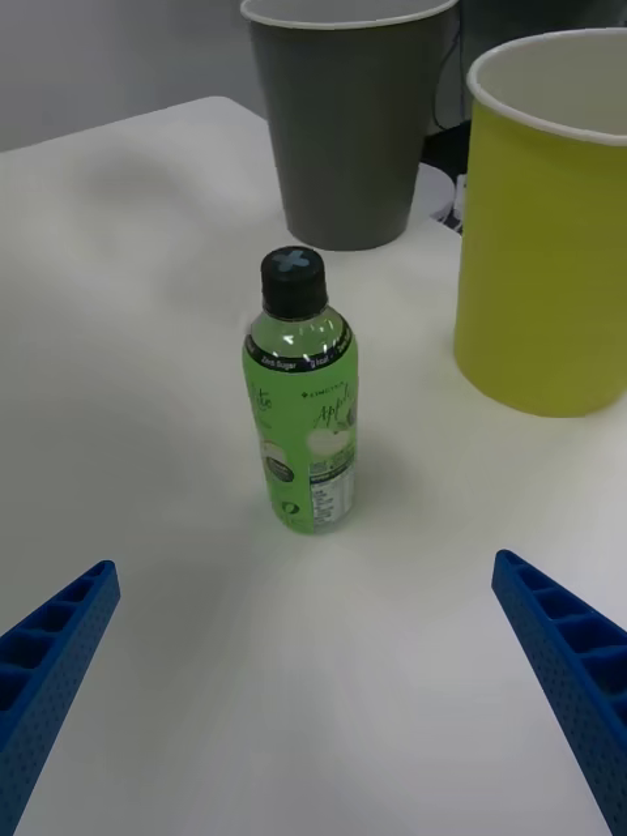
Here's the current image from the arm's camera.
I'd like to know the width of the black cap.
Answer: 2.8cm.
